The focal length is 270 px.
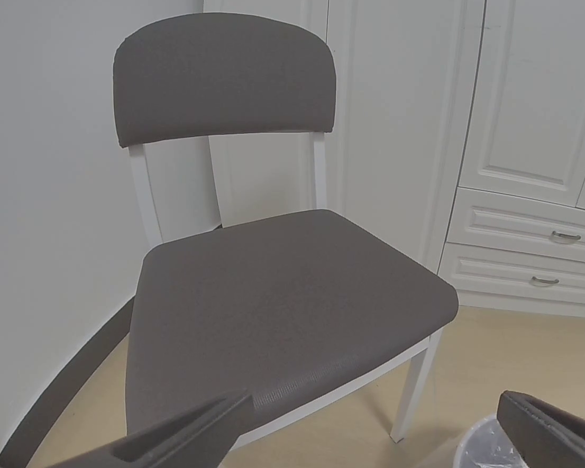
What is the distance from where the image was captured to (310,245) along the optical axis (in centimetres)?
43.2

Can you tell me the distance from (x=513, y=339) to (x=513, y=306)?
0.516 ft

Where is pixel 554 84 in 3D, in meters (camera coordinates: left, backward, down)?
(-0.643, -0.455, -0.428)

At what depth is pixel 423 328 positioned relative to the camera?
0.262 m

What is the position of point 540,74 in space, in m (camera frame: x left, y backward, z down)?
(-0.599, -0.464, -0.445)

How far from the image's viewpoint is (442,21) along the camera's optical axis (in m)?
0.524

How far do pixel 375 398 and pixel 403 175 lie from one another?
620 mm

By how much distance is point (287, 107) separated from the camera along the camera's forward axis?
0.484 meters

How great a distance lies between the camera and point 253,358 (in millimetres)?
245

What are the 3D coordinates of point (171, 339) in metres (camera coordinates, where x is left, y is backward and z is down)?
(0.130, -0.273, 0.105)

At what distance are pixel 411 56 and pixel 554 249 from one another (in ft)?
2.422

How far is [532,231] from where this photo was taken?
0.625m

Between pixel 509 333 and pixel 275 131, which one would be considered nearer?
pixel 275 131

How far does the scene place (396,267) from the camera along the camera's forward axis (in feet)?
1.178

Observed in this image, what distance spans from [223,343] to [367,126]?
66.6cm

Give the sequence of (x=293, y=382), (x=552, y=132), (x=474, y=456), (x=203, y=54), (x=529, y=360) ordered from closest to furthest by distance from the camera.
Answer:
(x=293, y=382)
(x=474, y=456)
(x=203, y=54)
(x=552, y=132)
(x=529, y=360)

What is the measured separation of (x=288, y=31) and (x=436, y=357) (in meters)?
0.874

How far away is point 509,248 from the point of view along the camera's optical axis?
2.235ft

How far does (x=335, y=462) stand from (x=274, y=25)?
2.814ft

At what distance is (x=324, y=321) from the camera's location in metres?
0.279

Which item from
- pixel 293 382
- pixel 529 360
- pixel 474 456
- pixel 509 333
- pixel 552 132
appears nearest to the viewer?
pixel 293 382

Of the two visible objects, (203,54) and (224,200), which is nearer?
(203,54)
